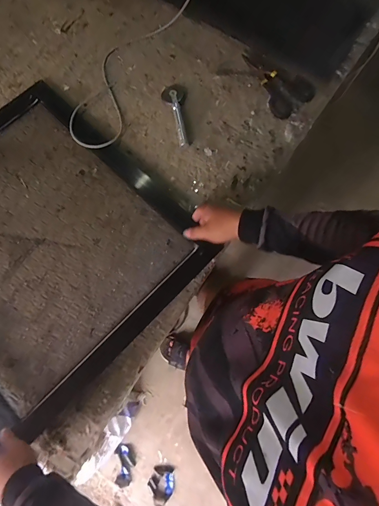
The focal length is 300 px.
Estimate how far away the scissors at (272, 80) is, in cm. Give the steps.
Edges: (242, 54), (309, 102)
True size parallel to the image plane: about 20.2 cm
Apparent size = sqrt((309 - 242)^2 + (102 - 54)^2) = 82 px
Depth = focal length * true size / apparent size = 300 * 20.2 / 82 = 73.9 cm
